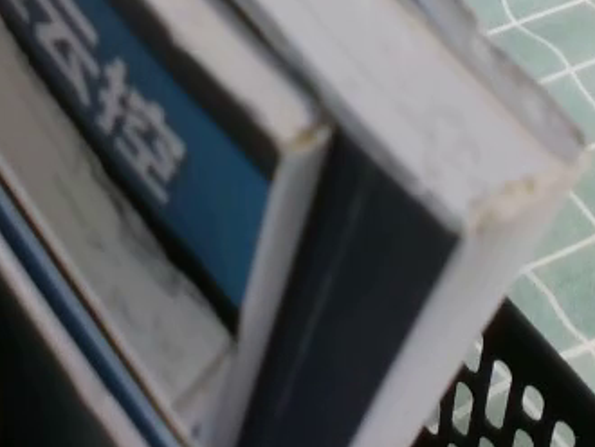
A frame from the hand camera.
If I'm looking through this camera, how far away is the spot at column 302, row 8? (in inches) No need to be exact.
approximately 3 in
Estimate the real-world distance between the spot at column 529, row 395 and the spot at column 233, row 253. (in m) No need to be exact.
approximately 0.31 m
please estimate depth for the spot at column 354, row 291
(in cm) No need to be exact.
approximately 8 cm
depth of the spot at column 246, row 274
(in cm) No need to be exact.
approximately 8 cm
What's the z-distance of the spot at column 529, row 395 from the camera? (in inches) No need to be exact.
approximately 15 in
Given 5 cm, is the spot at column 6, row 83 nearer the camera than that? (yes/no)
no
